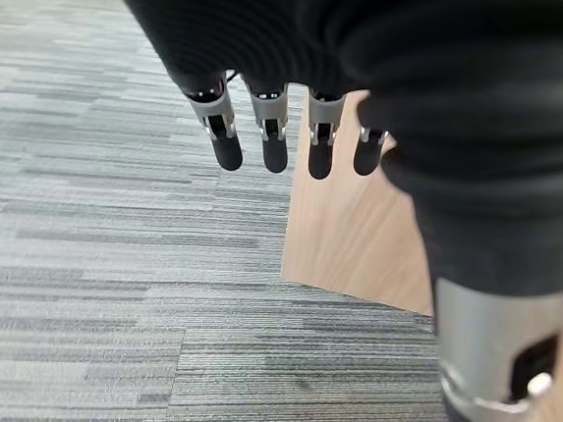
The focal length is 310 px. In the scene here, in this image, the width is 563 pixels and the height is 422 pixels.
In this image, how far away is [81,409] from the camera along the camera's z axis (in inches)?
15.20

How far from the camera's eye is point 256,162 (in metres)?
0.826

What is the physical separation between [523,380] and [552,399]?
1.688ft

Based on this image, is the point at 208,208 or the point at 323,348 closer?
the point at 323,348

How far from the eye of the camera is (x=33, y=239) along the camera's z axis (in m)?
0.578

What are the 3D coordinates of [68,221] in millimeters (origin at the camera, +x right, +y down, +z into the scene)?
(-425, 22, 620)

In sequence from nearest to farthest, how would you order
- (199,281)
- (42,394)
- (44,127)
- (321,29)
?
(321,29), (42,394), (199,281), (44,127)

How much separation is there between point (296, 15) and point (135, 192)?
0.717 m

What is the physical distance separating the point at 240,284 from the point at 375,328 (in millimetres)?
248

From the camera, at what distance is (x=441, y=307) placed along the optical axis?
0.229 ft

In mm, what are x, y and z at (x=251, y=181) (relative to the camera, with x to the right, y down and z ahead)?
(-76, -73, 771)

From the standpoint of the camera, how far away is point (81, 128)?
854 millimetres

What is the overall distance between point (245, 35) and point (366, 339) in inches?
20.08

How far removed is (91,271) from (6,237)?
0.190m

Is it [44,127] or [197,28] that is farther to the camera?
[44,127]

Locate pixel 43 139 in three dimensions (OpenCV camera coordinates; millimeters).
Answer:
(-602, -178, 803)

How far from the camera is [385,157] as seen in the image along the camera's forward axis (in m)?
0.070

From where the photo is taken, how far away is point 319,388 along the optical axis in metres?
0.431

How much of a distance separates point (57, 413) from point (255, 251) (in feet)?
1.236

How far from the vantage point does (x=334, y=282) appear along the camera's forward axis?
481 mm

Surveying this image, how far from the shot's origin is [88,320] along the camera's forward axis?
475mm

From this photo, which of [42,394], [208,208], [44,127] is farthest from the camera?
[44,127]

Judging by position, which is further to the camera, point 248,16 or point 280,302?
point 280,302
